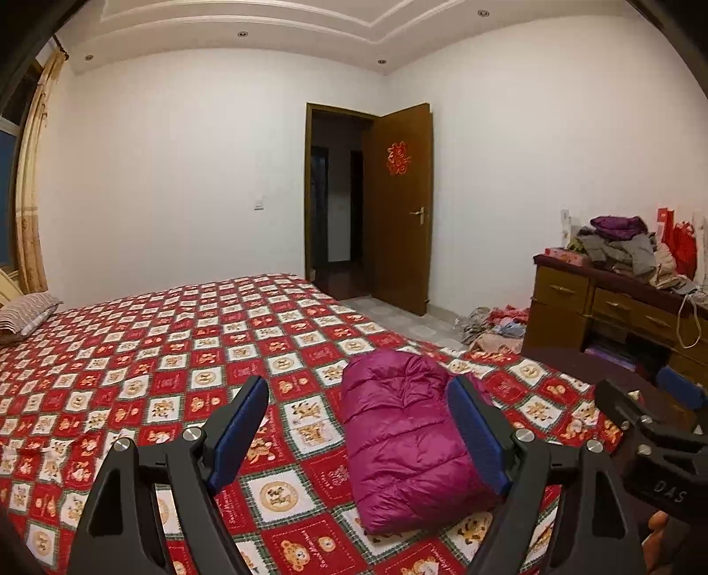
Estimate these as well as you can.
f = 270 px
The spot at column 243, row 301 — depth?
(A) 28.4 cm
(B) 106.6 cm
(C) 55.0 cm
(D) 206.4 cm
(B)

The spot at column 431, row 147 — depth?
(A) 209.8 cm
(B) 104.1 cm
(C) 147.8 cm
(A)

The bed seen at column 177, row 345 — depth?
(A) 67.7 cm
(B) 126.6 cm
(A)

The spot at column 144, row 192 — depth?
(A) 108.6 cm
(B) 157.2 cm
(B)

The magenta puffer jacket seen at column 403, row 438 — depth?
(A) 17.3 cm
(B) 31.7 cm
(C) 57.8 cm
(B)

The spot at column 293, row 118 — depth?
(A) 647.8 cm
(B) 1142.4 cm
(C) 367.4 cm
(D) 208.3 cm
(D)

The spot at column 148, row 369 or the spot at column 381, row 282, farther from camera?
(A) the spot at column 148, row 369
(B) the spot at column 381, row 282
(B)

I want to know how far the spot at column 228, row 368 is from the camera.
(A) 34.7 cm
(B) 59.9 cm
(B)

